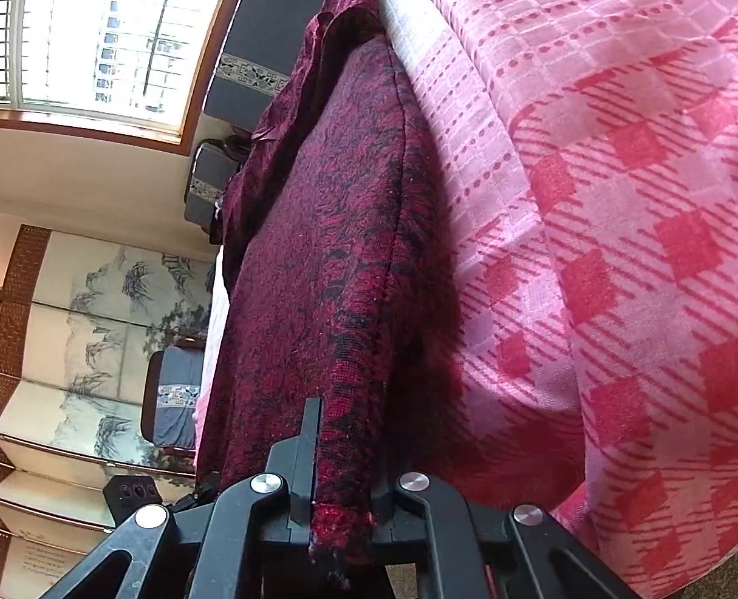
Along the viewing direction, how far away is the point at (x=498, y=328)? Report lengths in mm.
103 millimetres

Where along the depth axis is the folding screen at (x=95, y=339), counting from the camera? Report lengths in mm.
1803 millimetres

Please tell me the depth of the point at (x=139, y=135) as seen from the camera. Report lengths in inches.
62.6 inches

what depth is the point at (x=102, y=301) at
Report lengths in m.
1.870 metres

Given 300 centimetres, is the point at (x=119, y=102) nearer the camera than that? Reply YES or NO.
YES

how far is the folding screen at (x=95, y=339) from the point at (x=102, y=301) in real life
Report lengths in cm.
24.3 centimetres

